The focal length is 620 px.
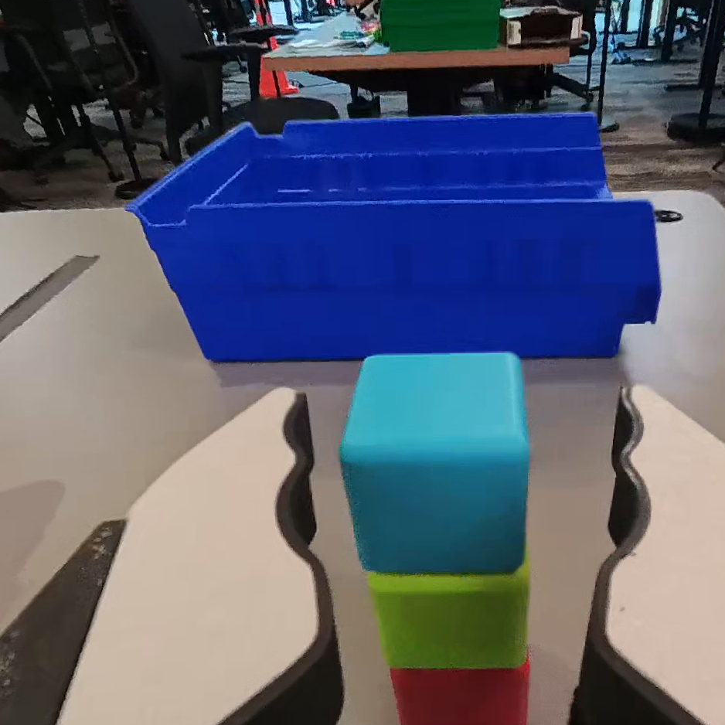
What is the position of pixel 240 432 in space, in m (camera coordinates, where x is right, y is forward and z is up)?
(-0.020, 0.113, -0.013)

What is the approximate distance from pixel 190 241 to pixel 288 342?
0.079 m

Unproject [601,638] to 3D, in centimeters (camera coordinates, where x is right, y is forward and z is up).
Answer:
(2.8, 6.5, -3.2)

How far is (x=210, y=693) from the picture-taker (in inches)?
2.60

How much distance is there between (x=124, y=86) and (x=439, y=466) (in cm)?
384.5

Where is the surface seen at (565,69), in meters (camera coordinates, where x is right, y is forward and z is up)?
(1.641, 5.012, 2.274)

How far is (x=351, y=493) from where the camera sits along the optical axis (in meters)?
0.137

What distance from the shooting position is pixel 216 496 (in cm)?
9.7

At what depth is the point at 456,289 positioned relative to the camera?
364 millimetres

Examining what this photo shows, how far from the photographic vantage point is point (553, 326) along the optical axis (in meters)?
0.368

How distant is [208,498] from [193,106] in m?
2.239

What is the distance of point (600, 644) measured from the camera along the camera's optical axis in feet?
0.212

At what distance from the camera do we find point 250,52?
2038 mm

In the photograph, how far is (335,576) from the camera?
0.856 feet

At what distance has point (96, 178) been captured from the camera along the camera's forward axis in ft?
11.866
